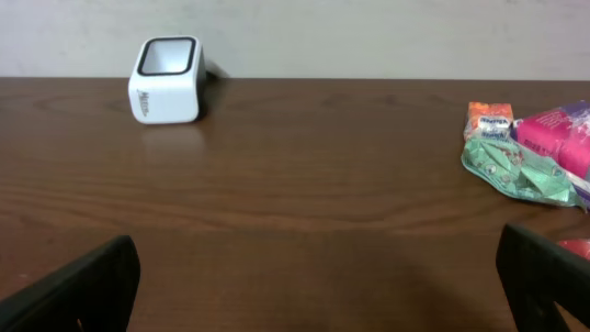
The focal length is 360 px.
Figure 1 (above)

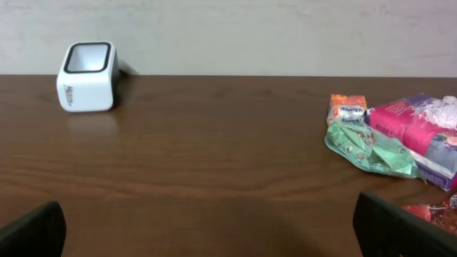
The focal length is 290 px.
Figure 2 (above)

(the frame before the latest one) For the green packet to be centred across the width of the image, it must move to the left.
